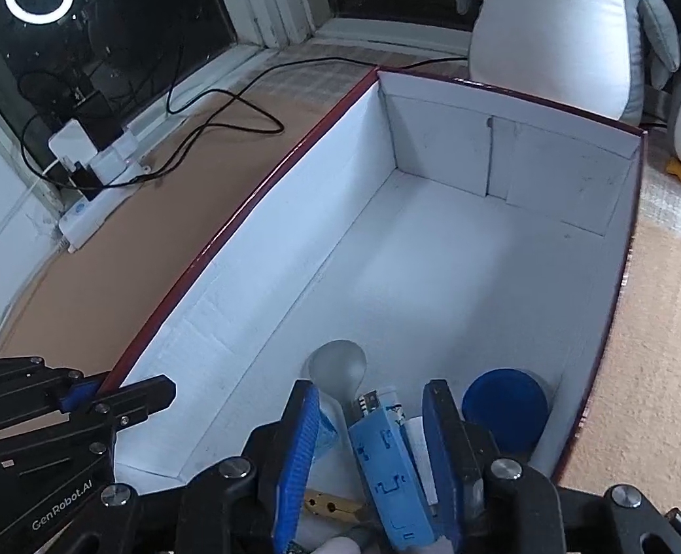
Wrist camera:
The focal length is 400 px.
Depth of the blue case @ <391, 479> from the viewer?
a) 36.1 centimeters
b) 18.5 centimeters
b) 18.5 centimeters
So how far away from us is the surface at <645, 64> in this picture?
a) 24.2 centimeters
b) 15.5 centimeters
a) 24.2 centimeters
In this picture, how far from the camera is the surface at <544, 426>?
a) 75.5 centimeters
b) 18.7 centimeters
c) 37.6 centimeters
b) 18.7 centimeters
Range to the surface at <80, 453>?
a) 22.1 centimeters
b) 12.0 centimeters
b) 12.0 centimeters
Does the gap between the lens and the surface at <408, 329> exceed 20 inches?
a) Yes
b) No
b) No
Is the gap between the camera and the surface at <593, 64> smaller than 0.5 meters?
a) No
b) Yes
b) Yes
